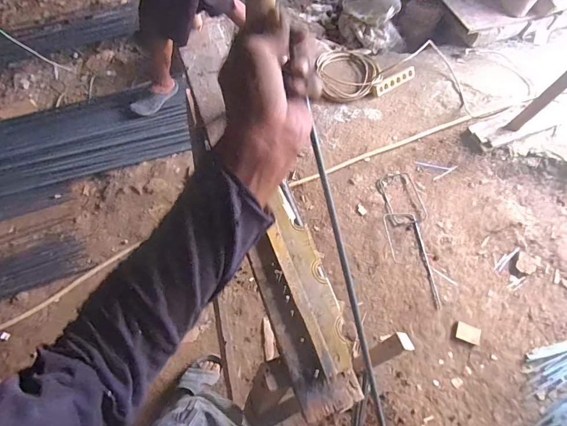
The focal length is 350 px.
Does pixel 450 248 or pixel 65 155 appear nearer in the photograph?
pixel 450 248

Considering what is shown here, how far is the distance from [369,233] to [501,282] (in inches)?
25.31

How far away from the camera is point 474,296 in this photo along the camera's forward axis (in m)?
1.568

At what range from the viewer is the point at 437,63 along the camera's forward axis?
2.328 m

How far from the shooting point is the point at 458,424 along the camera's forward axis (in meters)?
1.365

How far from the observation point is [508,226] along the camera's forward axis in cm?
177.6

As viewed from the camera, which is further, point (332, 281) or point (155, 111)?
point (155, 111)

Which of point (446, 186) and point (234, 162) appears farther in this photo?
point (446, 186)

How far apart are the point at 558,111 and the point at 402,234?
1.231 meters

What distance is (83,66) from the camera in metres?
2.450

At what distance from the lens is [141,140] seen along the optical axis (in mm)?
2004

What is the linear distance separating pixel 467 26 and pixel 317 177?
5.268 feet

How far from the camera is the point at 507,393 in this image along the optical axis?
144.4cm

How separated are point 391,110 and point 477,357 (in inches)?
53.61

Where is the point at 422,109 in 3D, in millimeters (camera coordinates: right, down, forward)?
(827, -616, 2111)

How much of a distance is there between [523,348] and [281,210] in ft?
4.629

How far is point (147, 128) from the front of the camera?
1991 mm

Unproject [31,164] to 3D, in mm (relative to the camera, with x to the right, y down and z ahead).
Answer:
(-1411, -274, 1981)

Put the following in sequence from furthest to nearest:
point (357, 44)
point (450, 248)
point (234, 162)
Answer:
point (357, 44)
point (450, 248)
point (234, 162)

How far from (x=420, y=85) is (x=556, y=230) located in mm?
1097

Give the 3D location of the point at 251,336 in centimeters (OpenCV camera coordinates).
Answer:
(-13.2, 50.7, 145.1)

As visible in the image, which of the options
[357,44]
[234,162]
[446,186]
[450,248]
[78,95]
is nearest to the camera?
[234,162]

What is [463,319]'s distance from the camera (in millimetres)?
1539
